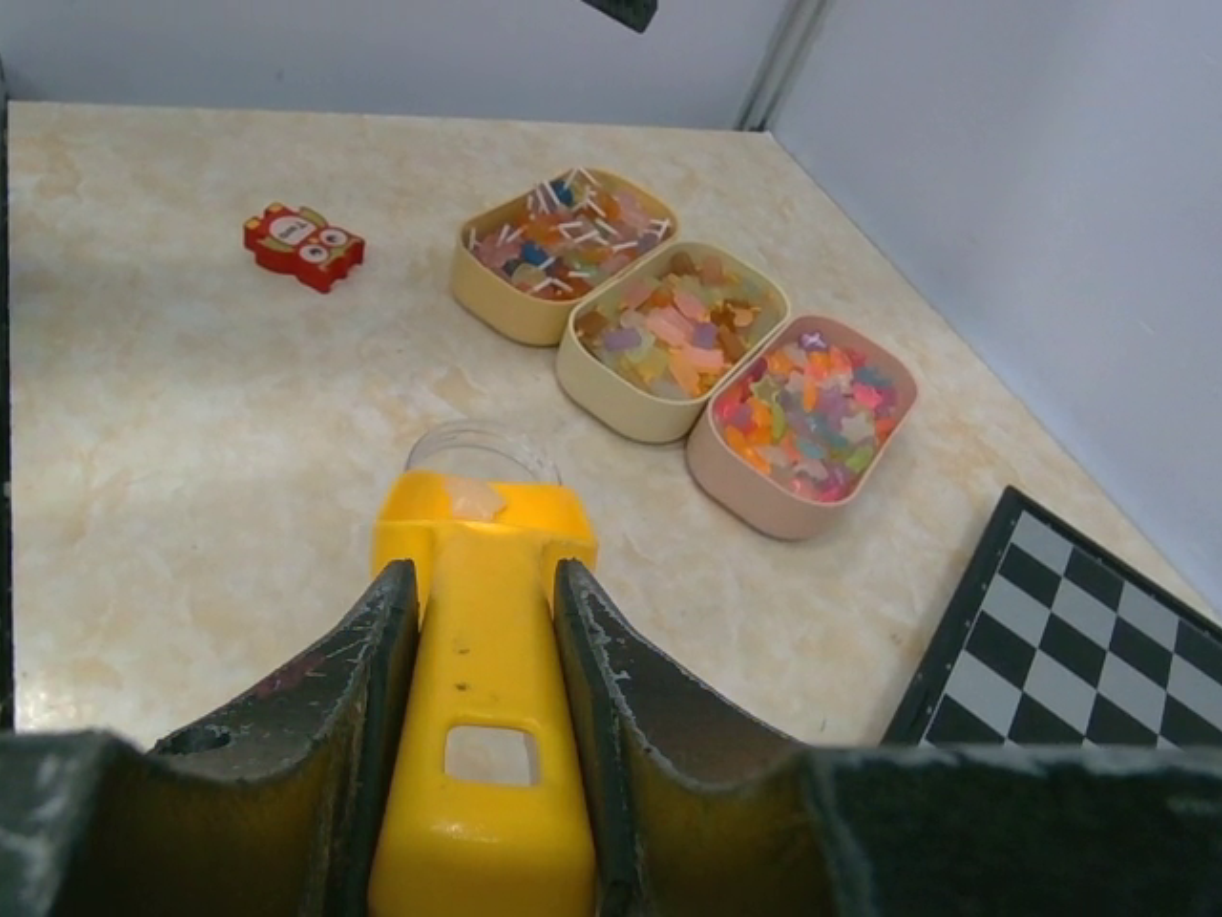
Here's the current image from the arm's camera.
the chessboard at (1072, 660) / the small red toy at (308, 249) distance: 52.1 cm
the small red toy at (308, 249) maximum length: 7.3 cm
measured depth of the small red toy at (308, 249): 53.8 cm
